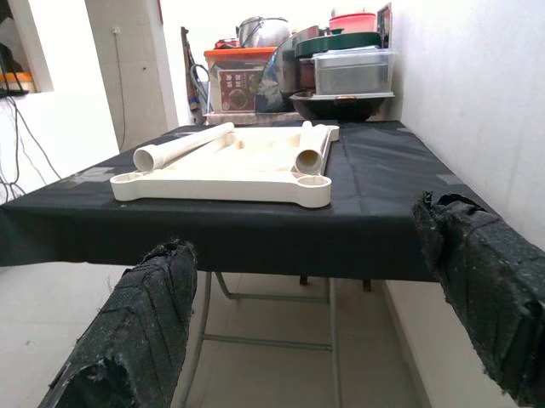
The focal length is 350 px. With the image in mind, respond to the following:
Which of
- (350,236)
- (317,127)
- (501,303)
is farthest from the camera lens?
(317,127)

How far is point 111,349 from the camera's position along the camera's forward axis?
0.202 ft

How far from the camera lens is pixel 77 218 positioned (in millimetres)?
564

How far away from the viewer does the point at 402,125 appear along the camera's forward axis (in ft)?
3.707

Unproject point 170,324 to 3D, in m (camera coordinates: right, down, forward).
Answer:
(-0.024, 0.030, 0.082)

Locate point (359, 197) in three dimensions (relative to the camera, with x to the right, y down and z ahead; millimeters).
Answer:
(139, -2, 553)

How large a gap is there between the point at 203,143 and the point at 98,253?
14.66 inches

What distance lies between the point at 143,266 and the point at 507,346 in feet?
0.267

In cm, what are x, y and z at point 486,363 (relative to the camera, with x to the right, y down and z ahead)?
(4.7, 3.6, 7.5)

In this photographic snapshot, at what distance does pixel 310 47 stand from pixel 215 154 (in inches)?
26.48

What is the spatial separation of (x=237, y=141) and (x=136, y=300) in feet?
2.813

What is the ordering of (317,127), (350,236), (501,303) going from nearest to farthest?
(501,303) < (350,236) < (317,127)

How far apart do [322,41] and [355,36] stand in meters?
0.114

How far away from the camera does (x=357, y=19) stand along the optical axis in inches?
58.40

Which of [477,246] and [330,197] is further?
[330,197]

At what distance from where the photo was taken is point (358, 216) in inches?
19.32

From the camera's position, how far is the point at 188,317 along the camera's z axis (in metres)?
0.092

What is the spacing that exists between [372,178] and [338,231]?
0.647ft

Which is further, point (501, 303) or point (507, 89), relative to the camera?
point (507, 89)

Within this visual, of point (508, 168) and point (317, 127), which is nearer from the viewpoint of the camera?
point (508, 168)

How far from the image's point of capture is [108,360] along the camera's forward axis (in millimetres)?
61

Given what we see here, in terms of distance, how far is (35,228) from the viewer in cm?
58.2

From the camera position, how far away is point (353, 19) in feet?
4.878
